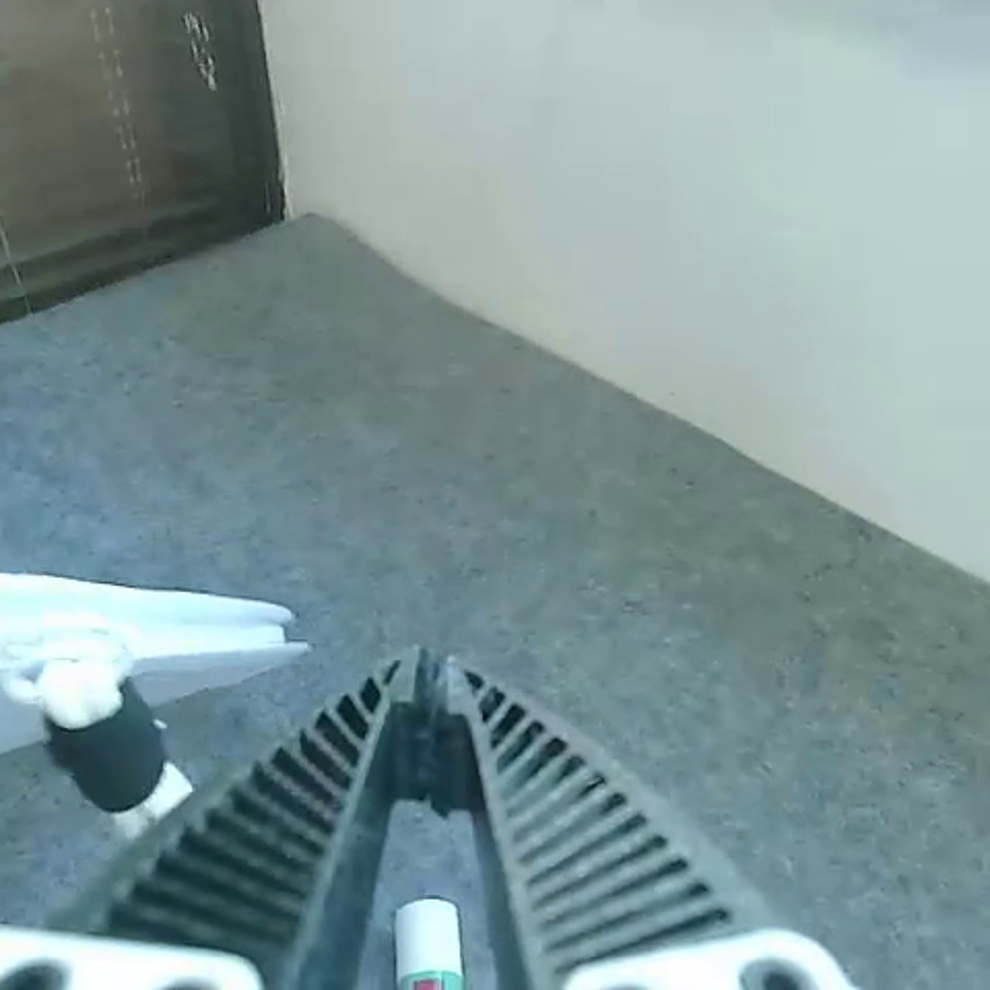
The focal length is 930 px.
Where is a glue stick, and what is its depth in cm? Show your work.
Pixel: (423, 939)
Opposite edges: (394, 943), (460, 943)
Size in the image = 460 − 394 = 66 px
True size ≈ 2.0 cm
Depth = focal length × true size ÷ size in the image = 930 × 2.0 ÷ 66 = 28.2 cm
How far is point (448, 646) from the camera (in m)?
0.39
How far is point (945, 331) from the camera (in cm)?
37.5
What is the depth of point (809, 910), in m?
0.31
